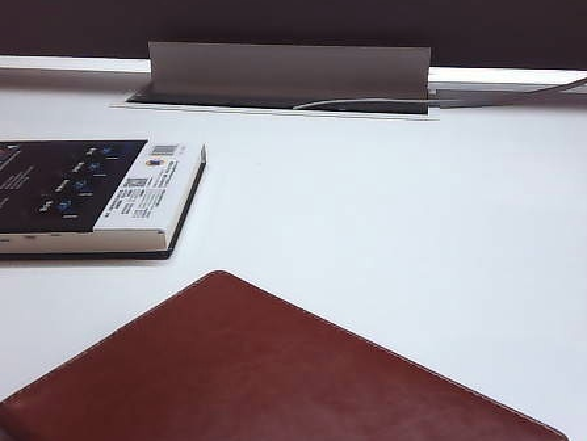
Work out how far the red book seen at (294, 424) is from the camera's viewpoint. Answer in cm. 25.8 cm
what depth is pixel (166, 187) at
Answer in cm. 47.7 cm
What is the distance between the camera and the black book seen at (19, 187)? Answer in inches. 18.9 in
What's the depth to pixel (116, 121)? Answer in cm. 69.1 cm
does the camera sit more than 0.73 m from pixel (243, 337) no
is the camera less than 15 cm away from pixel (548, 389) no
